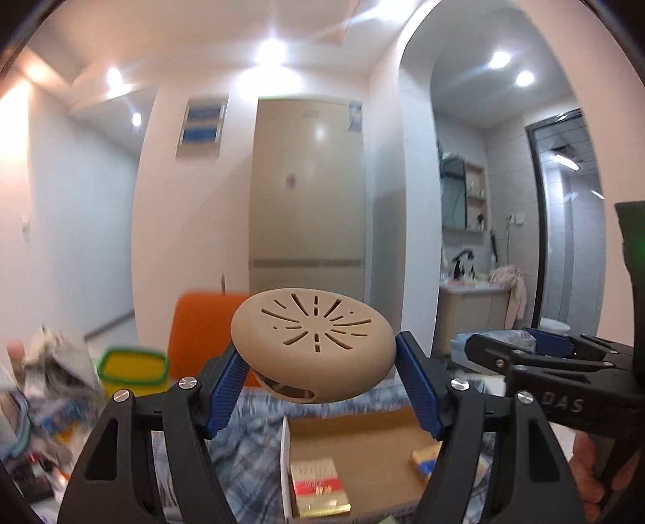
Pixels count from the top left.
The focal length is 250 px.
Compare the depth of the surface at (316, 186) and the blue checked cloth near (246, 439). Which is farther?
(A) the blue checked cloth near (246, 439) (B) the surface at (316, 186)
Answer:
B
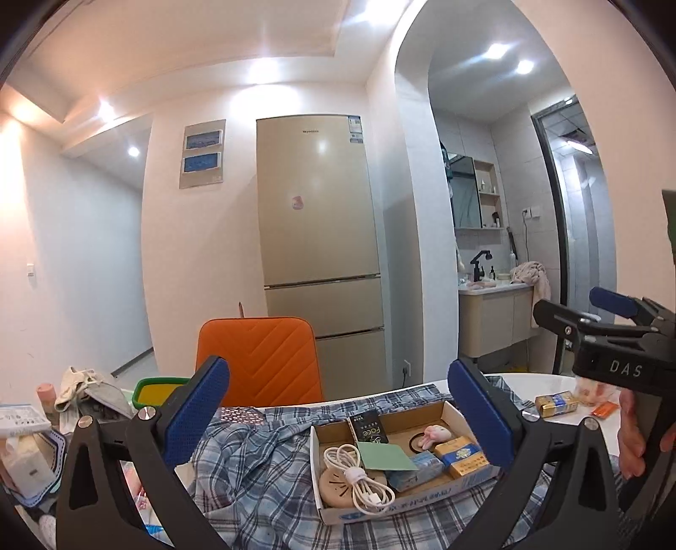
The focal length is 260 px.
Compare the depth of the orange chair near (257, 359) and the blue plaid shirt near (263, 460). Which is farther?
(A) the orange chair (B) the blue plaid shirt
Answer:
A
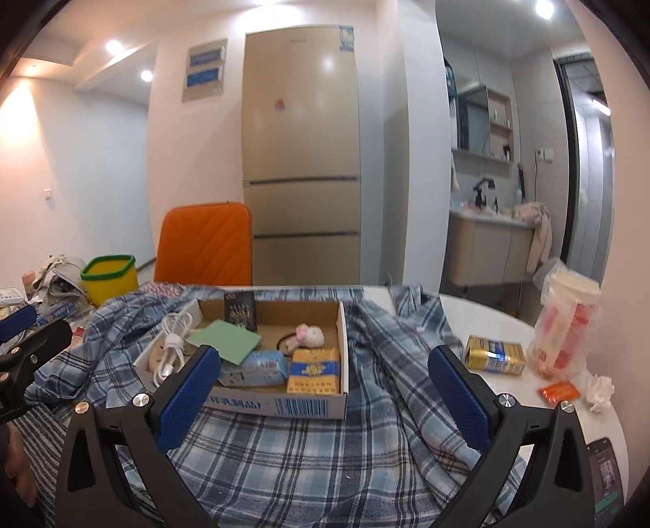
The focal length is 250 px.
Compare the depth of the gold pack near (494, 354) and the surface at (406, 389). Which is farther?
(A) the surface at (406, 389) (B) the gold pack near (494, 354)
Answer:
B
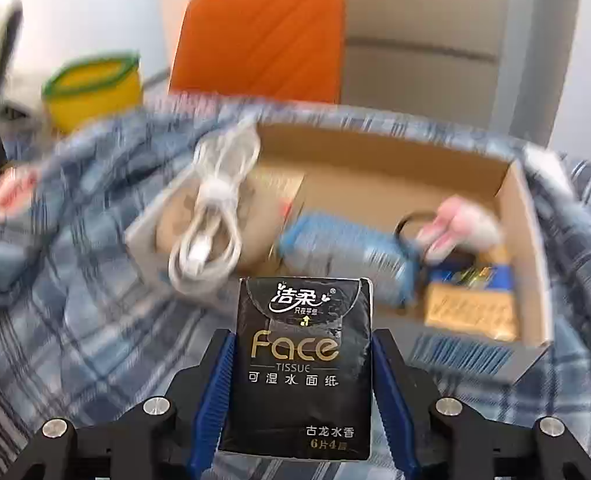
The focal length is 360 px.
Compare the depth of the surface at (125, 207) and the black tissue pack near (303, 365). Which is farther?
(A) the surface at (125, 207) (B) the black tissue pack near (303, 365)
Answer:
A
